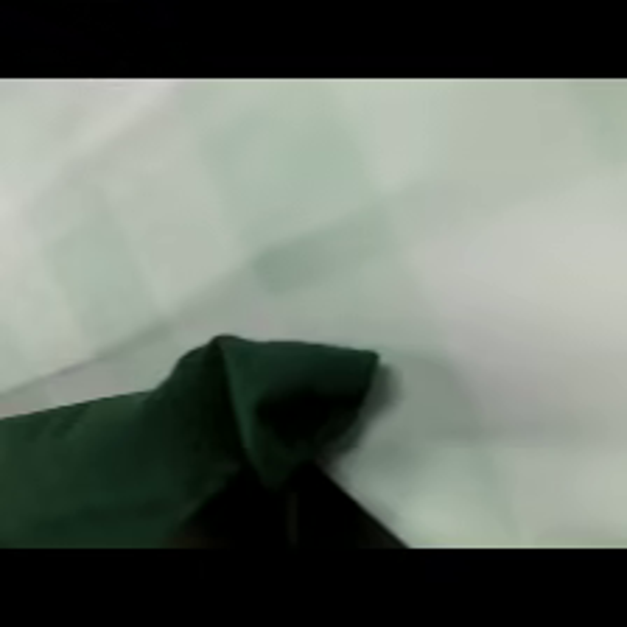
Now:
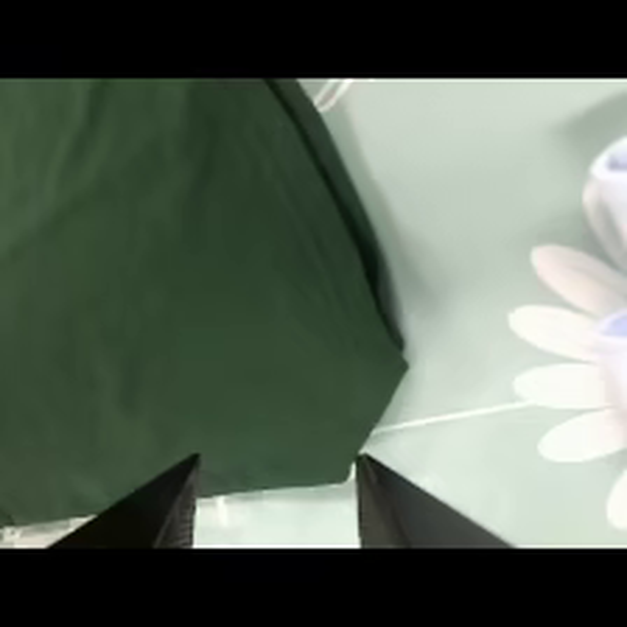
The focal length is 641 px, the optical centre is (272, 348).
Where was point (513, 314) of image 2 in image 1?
out of view
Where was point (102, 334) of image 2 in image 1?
out of view
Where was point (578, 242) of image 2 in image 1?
out of view
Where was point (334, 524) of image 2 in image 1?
out of view
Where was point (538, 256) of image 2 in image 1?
out of view
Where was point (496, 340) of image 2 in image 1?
out of view
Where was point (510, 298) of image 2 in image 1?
out of view
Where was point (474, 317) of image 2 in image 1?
out of view
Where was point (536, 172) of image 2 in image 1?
out of view
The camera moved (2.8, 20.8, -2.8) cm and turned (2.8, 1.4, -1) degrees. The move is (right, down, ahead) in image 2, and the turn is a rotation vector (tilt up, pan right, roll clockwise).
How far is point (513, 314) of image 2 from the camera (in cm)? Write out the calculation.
Same point in image 1: out of view, so can't triangulate
Depth by eye ≈ 20.5 cm
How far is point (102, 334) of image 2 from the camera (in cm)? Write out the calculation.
Same point in image 1: out of view, so can't triangulate
Depth by eye ≈ 33.0 cm
